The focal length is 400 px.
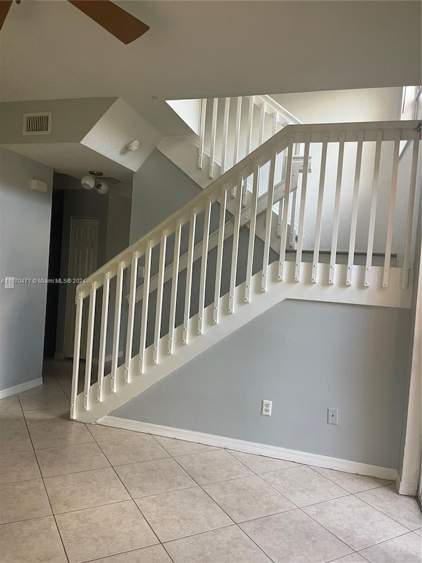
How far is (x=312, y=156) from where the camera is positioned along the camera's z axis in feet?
14.2

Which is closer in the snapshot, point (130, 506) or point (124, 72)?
point (130, 506)

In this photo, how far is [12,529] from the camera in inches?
78.3

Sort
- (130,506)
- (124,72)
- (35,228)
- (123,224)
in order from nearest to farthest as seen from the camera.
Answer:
(130,506)
(124,72)
(35,228)
(123,224)

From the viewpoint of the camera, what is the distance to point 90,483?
8.09 feet

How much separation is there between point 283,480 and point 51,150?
3.27 metres

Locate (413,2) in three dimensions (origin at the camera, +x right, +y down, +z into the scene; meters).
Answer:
(0.94, -1.29, 1.85)

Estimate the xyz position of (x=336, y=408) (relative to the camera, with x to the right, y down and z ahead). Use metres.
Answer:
(0.90, 0.91, 2.87)

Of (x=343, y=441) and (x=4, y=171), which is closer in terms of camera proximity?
(x=343, y=441)

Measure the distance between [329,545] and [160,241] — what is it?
225cm

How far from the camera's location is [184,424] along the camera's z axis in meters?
3.21

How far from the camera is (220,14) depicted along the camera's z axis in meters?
2.03

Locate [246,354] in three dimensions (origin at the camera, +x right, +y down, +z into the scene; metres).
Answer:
(0.28, 0.56, 3.05)

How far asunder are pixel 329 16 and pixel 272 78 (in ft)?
2.33

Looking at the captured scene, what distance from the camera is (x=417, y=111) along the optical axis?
314 cm

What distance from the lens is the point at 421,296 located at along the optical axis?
8.08ft

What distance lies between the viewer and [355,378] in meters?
2.83

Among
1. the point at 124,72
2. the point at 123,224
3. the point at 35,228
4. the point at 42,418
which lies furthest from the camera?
the point at 123,224

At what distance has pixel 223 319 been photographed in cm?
306

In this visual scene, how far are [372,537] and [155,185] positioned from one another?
3.28m

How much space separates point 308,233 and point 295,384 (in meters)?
1.61

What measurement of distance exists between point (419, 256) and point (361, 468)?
1524 millimetres
